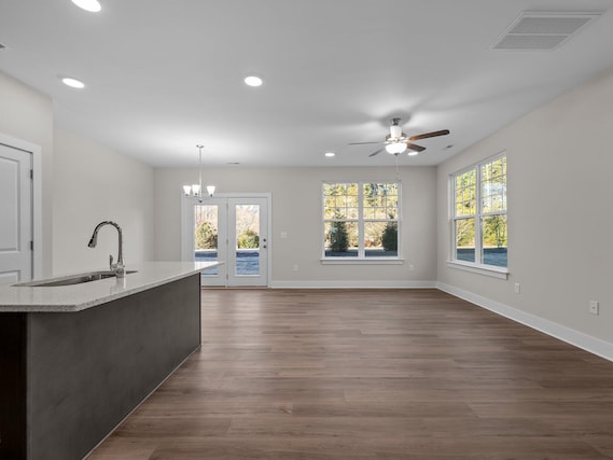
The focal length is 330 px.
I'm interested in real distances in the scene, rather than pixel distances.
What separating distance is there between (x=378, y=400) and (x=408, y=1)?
261cm

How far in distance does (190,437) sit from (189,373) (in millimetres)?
912

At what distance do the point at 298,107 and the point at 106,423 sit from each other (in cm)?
329

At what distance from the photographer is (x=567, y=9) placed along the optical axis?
214cm

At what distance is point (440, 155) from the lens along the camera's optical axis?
236 inches

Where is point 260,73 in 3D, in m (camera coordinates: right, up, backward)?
(-0.42, 1.42, -2.98)

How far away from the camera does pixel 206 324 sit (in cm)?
415

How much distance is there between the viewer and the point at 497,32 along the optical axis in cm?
237

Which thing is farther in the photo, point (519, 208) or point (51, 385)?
point (519, 208)

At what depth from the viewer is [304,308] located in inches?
198

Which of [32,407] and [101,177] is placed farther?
[101,177]

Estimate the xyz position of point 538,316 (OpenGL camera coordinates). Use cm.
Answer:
(275, -102, -388)

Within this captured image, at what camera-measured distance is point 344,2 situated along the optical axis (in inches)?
82.0

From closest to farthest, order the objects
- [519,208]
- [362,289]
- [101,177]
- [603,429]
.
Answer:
1. [603,429]
2. [519,208]
3. [101,177]
4. [362,289]

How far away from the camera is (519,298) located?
4224 mm

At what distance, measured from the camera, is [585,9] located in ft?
7.00

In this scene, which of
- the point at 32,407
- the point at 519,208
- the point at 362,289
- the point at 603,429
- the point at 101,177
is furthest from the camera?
the point at 362,289

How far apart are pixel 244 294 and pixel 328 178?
294 centimetres

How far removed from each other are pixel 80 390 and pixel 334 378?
66.1 inches

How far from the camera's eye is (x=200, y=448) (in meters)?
1.75

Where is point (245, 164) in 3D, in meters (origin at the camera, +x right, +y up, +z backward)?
(-1.24, 1.33, -6.64)

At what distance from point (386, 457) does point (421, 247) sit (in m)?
5.67

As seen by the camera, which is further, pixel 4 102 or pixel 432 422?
pixel 4 102
